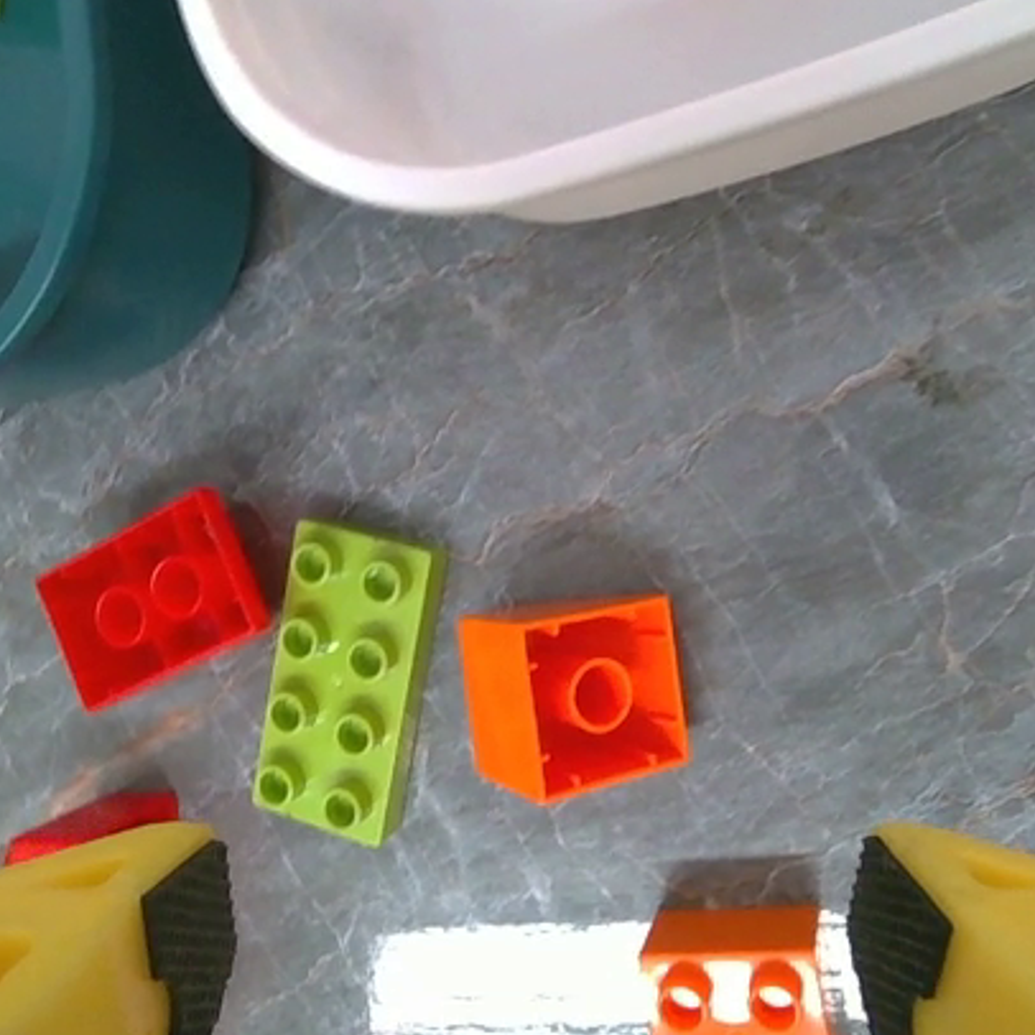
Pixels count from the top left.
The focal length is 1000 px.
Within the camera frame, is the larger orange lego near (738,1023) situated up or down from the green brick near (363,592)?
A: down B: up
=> A
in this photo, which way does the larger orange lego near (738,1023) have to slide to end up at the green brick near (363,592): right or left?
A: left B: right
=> A
